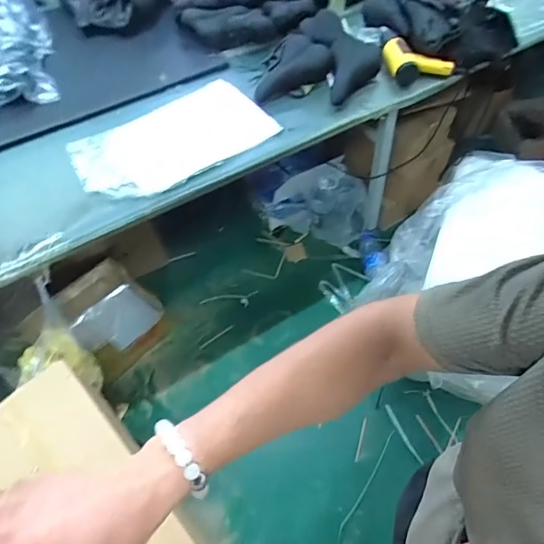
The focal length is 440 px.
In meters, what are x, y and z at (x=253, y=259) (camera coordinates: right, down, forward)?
(-0.078, -0.051, 1.881)

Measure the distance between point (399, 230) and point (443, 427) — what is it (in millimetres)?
699

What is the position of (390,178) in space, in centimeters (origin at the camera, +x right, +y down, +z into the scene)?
(48.7, -38.2, 181.8)

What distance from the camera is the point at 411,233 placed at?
156.7 cm

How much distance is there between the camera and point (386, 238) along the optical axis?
2.041 m

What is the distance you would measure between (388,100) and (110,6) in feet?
3.208

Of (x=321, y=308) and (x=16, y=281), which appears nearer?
(x=16, y=281)

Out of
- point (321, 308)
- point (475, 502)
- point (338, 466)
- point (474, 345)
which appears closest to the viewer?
point (474, 345)

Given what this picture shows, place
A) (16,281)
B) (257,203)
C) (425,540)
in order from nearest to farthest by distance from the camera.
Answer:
(425,540)
(16,281)
(257,203)

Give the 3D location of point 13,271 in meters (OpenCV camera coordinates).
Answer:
(-0.601, -0.001, 1.059)

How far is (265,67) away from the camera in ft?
4.840

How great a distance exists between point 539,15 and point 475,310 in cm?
183.0

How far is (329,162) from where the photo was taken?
1870 millimetres

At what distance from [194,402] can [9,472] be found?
27.16 inches

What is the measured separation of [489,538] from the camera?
378mm

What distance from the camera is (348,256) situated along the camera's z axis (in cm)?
196.3

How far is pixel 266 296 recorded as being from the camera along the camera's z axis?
195.4 centimetres

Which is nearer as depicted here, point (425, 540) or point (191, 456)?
point (191, 456)

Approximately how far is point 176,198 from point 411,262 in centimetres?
85.7

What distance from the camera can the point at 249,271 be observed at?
1.873 meters

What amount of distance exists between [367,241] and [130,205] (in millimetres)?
1138

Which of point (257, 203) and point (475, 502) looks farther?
point (257, 203)

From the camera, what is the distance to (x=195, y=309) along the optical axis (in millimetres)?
1804
